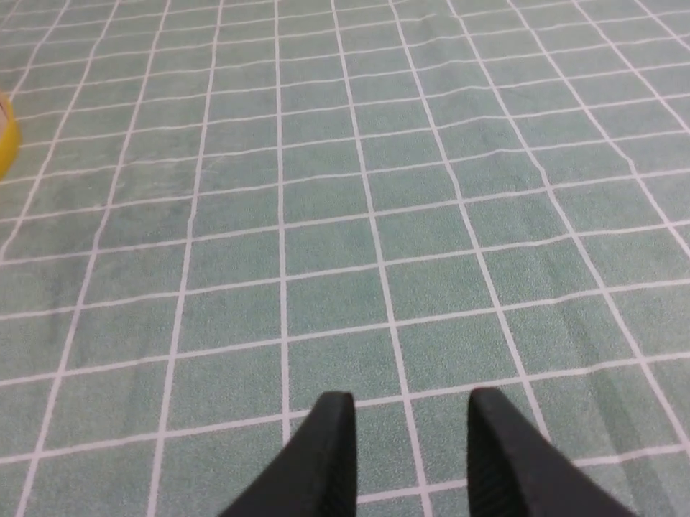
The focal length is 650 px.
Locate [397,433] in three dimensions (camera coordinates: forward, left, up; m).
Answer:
(0.245, -0.020, -0.066)

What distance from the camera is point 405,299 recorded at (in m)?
0.30

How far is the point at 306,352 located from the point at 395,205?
10.6 centimetres

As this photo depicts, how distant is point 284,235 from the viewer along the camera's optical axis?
1.114 feet

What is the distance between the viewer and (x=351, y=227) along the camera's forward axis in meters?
0.34

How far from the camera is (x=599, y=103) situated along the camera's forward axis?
401mm

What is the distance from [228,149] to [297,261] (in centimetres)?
11.8

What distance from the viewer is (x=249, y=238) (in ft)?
1.12

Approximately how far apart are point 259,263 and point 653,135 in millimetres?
236

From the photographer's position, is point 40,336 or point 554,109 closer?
point 40,336

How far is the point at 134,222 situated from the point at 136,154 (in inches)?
2.78

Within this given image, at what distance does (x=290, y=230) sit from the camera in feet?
1.12

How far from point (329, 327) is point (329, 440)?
0.19 meters

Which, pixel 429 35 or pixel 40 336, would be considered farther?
pixel 429 35

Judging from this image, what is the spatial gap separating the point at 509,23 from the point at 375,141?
185mm

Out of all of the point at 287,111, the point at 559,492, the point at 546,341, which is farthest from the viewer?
the point at 287,111

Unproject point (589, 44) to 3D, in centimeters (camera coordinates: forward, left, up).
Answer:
(46.0, -17.4, 15.2)

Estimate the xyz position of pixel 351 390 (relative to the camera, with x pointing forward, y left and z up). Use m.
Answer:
(0.262, -0.003, -0.053)

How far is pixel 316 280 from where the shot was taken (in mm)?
312

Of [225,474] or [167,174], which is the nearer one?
[225,474]

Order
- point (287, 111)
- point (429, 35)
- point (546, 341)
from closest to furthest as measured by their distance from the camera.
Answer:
point (546, 341), point (287, 111), point (429, 35)

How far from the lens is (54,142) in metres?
0.43

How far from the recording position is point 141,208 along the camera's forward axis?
371 mm
